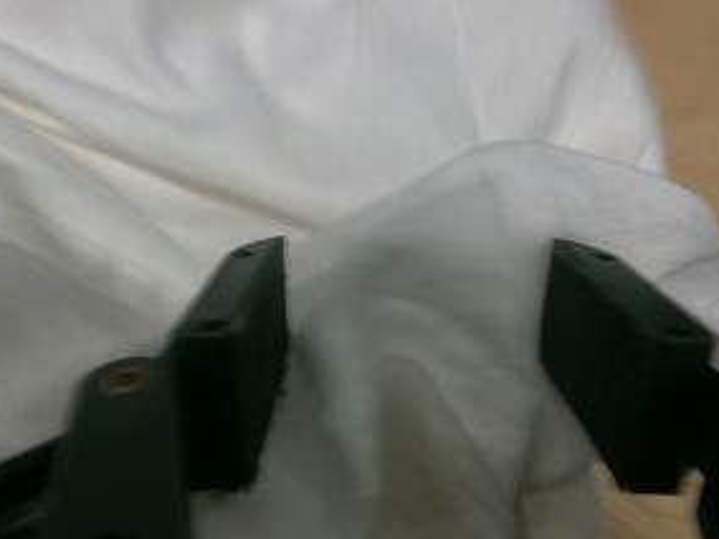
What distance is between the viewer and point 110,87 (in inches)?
7.73

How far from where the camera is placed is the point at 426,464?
0.424ft

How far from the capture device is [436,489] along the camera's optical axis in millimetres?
126

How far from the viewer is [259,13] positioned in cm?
21.8

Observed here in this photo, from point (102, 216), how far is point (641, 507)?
17.9 centimetres

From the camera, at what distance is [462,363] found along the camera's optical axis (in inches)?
5.54

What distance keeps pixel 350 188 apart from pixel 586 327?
0.114m

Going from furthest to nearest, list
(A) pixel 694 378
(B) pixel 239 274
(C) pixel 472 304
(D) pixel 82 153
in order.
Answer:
(D) pixel 82 153 → (C) pixel 472 304 → (B) pixel 239 274 → (A) pixel 694 378

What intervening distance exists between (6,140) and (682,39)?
0.285 metres

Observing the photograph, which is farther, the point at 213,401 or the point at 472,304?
the point at 472,304

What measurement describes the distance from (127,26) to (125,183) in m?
0.068

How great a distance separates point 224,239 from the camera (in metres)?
0.177

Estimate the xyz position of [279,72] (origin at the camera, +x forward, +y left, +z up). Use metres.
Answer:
(0.207, 0.030, 0.075)

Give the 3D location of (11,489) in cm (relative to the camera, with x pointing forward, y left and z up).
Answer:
(6.2, 3.9, -2.5)

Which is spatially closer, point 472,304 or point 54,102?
point 472,304

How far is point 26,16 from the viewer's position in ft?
0.672

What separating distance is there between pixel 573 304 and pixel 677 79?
0.661 ft

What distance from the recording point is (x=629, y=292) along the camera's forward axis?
81 millimetres

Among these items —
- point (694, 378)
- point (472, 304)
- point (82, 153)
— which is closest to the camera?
point (694, 378)

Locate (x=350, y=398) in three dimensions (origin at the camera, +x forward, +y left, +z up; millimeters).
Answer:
(133, 2, -31)

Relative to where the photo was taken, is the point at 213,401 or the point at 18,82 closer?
the point at 213,401

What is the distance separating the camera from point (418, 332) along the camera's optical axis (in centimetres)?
14.7

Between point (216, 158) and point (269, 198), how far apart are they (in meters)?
0.025
